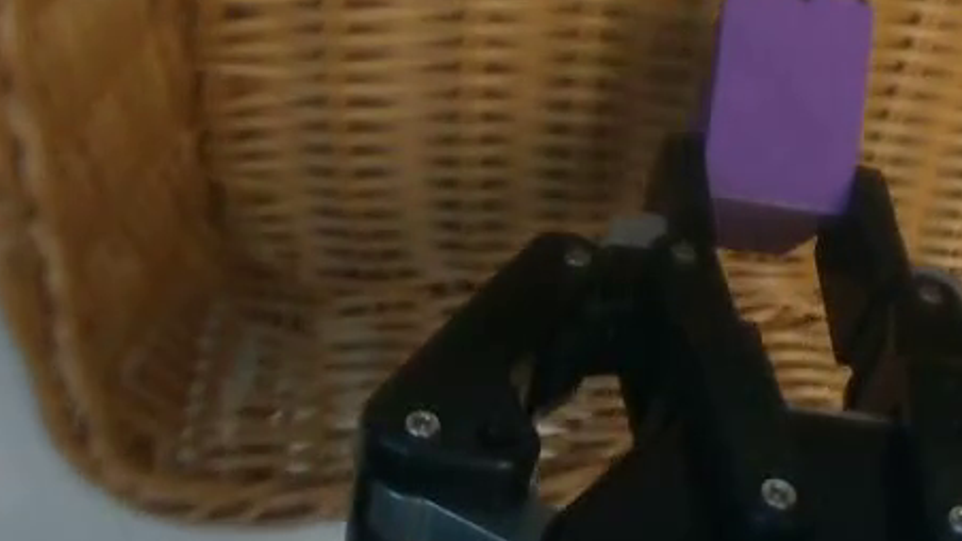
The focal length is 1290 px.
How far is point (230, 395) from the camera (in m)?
0.28
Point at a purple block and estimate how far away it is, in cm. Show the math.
Position in the image: (788, 113)
Opposite edges: (705, 109), (864, 126)
Apparent size = sqrt((864 - 705)**2 + (126 - 109)**2) = 160 px
Actual size ~ 2.7 cm
Depth = focal length * actual size / apparent size = 1290 * 2.7 / 160 = 21.8 cm
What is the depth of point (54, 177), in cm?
22.4
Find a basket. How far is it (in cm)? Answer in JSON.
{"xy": [428, 109], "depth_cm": 27.6}
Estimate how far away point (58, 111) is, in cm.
22.0
